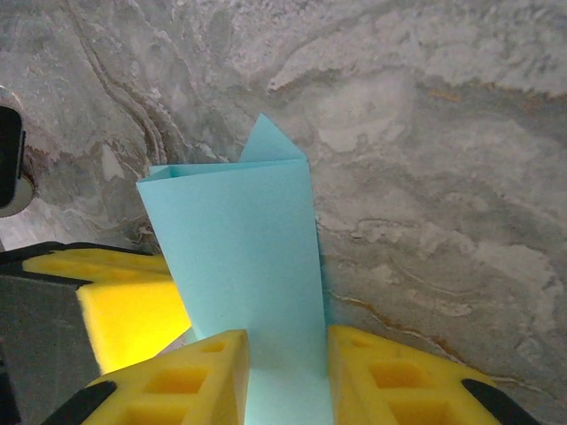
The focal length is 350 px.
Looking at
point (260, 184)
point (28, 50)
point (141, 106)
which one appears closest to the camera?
point (260, 184)

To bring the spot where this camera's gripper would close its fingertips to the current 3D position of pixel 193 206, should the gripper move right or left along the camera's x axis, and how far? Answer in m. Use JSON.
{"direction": "left", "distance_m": 0.026}

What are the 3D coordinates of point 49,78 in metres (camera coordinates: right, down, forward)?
(-0.130, -0.075, 0.190)

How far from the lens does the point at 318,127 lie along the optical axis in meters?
0.085

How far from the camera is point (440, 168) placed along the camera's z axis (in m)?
0.069

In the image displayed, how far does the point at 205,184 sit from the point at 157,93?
5.6cm

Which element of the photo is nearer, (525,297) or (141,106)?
(525,297)

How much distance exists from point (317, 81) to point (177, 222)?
0.177ft

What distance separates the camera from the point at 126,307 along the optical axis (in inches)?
4.38

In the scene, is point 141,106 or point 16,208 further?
point 16,208

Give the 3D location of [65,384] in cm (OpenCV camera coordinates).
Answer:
(-7.0, 5.4, 10.8)

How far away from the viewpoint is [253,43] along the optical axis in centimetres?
9.1

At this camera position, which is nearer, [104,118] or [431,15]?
[431,15]

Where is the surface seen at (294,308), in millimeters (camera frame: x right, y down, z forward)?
(3, 27, 97)

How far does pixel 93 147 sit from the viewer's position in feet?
0.569

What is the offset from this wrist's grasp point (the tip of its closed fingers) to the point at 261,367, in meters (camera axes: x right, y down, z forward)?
(-0.008, 0.012, 0.011)

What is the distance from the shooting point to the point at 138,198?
0.511 feet

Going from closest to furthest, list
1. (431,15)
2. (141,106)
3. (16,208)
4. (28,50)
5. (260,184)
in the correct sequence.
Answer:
(431,15) → (260,184) → (141,106) → (28,50) → (16,208)

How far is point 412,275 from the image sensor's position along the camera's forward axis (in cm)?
7.9

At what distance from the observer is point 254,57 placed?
92 millimetres

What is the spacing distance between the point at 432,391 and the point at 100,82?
0.167m

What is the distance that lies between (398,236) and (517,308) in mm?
26

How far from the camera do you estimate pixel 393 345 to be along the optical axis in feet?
0.252

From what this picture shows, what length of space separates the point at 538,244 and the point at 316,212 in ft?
0.158

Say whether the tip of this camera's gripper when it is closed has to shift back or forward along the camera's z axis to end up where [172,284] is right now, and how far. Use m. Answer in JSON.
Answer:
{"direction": "forward", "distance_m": 0.029}

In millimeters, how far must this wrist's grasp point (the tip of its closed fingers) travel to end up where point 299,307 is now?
10

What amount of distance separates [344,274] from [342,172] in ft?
0.090
